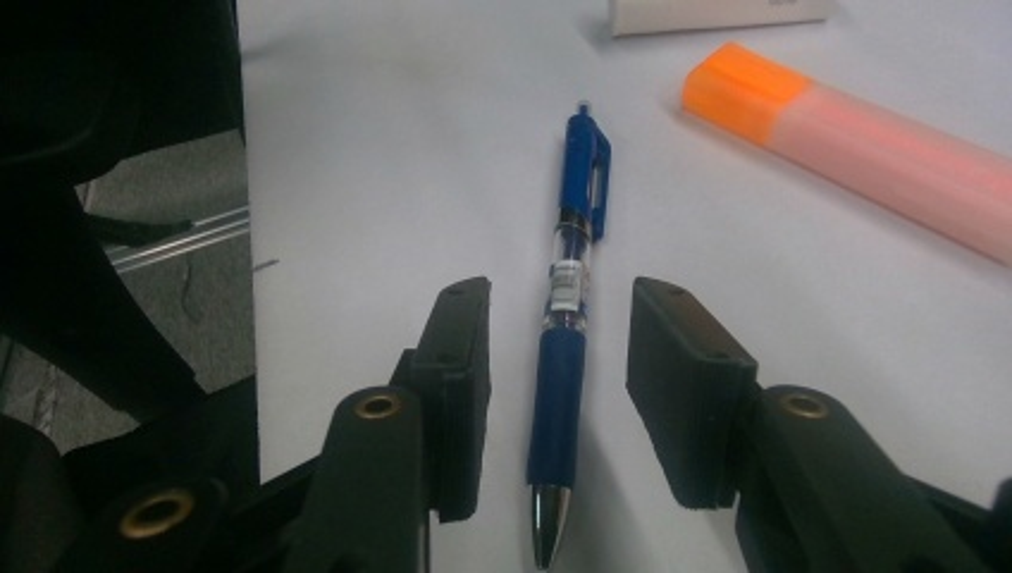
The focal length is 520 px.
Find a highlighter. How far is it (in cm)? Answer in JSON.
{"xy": [922, 173], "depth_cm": 14.5}
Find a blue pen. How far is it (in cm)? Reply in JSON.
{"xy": [588, 149], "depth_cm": 17.1}
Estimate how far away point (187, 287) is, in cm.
96.5
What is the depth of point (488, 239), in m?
0.165
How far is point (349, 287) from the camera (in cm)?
16.1
